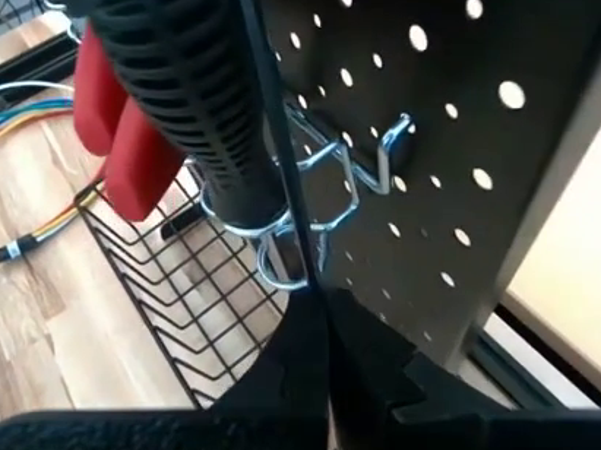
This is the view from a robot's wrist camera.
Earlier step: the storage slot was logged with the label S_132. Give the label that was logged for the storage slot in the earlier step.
The storage slot was logged with the label S_132.
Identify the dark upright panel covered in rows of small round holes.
It is a black pegboard.
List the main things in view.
Black pegboard, metal hooks, wire basket, black ribbed handle, red handles, colored wires, wooden surface
Could you estimate how far the black ribbed handle at <183, 92> is from the camera in centimetres? No need to be exact. Tell me briefly.
It's about 9cm away.
Please report the distance between the lens and the spot at <46, 323>. Give it in centimetres. No need to be exact. Tell me briefly.
Estimated at 43cm.
Can you tell if the spot at <484, 189> is more than 8cm away from the camera? Write 1 for yes and 0 for no.
1
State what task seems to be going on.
A tool with a ribbed grip seems to be getting placed in or taken from a metal ring holder on a board.
